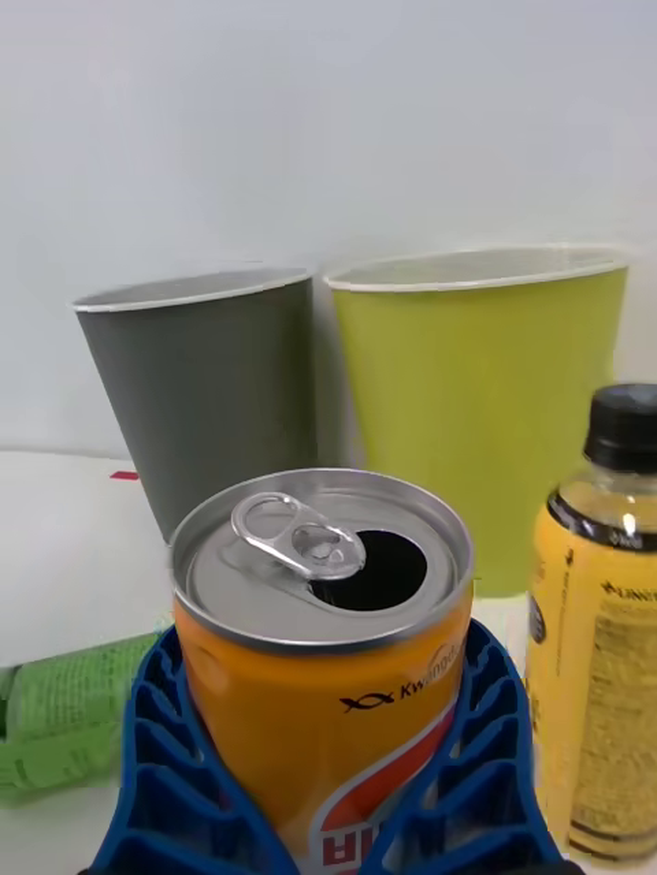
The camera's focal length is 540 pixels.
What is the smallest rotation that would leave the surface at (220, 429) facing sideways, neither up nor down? 7°
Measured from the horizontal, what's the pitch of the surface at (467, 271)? 74°
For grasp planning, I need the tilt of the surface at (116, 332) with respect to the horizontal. 79°
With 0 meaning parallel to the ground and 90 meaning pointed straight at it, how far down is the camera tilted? 23°
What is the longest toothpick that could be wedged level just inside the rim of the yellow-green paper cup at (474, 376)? 18.2 centimeters
